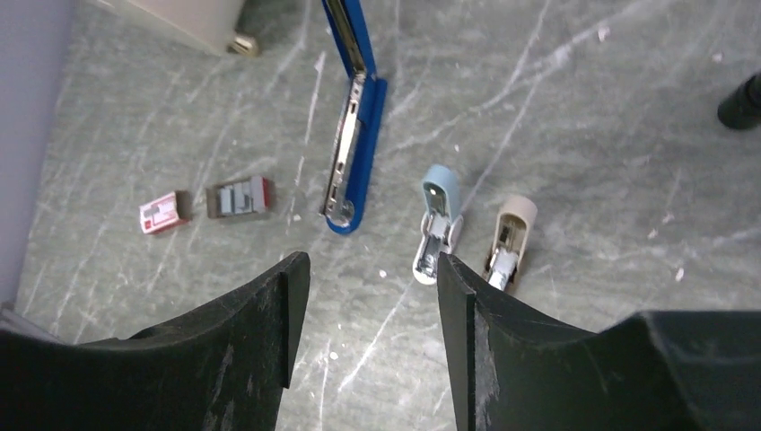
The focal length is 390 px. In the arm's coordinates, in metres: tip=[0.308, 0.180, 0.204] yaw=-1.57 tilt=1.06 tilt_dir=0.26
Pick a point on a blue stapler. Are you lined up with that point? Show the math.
Blue stapler: at (342, 210)
Spot straight below the gripper: (477, 264)
Error right in the picture ≈ -0.122 m
Error up in the picture ≈ 0.050 m
Picture right, in the arm's axes = (cos(yaw), sin(yaw)) = (cos(-1.57), sin(-1.57)) = (0.001, -1.000)
Picture up, in the arm's axes = (-sin(yaw), cos(yaw)) = (1.000, 0.001)
Move = error right × picture right + error up × picture up = -0.122 × (0.001, -1.000) + 0.050 × (1.000, 0.001) = (0.050, 0.122) m
New position = tip + move = (0.308, 0.180) + (0.050, 0.122) = (0.358, 0.302) m
Length of the move = √(0.050² + 0.122²) = 0.132 m
Lined up (within 0.02 m)? 0.132 ≥ 0.02, so no
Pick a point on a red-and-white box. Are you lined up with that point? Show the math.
Red-and-white box: at (162, 213)
Spot straight below the gripper: (477, 264)
Error right in the picture ≈ -0.373 m
Error up in the picture ≈ 0.060 m
Picture right, in the arm's axes = (cos(yaw), sin(yaw)) = (cos(-1.57), sin(-1.57)) = (0.001, -1.000)
Picture up, in the arm's axes = (-sin(yaw), cos(yaw)) = (1.000, 0.001)
Move = error right × picture right + error up × picture up = -0.373 × (0.001, -1.000) + 0.060 × (1.000, 0.001) = (0.060, 0.373) m
New position = tip + move = (0.308, 0.180) + (0.060, 0.373) = (0.368, 0.553) m
Length of the move = √(0.060² + 0.373²) = 0.378 m
Lined up (within 0.02 m)? 0.378 ≥ 0.02, so no
